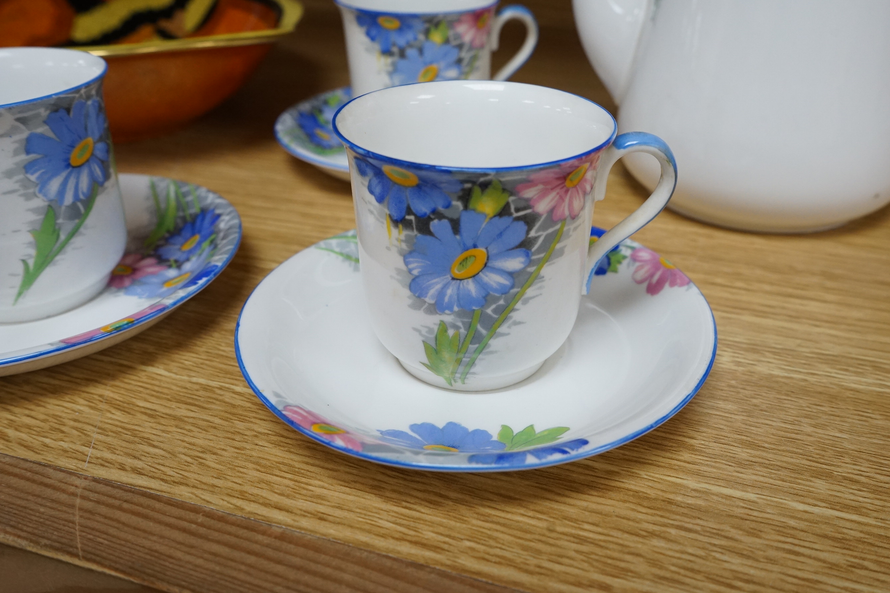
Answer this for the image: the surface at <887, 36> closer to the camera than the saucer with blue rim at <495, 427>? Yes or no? No.
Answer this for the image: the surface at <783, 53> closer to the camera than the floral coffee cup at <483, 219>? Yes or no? No.
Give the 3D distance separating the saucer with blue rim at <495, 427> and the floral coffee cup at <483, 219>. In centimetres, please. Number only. 5.0
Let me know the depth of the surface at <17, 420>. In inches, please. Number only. 9.1
